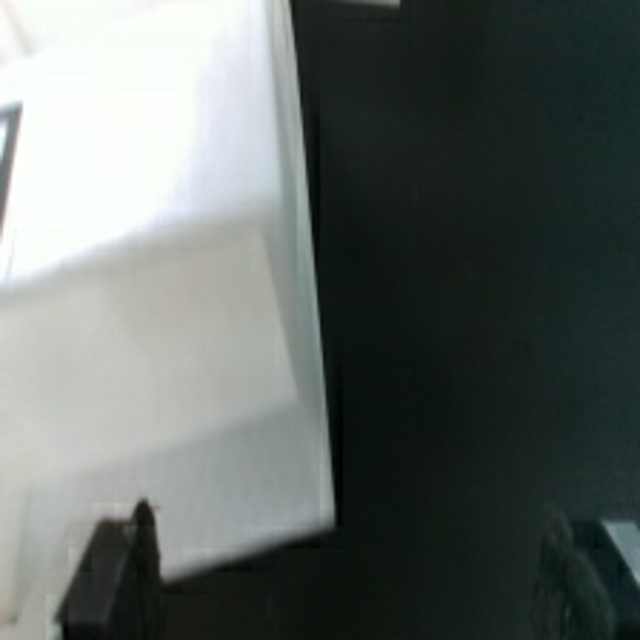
Estimate depth: the surface at [590, 364]. I need it in m. Answer: 0.157
For the log: distance between the surface at [524, 378] and the surface at [478, 195]? I need it in m. Answer: 0.047
How much distance separates the camera from the surface at [495, 258]? I need it in m. Answer: 0.172
I'm trying to figure out if the surface at [524, 378] or the surface at [478, 195] is closer to the camera. Which? Answer: surface at [524, 378]
Give the depth of the surface at [378, 207] relative to the camera. I need it in m. Answer: 0.185
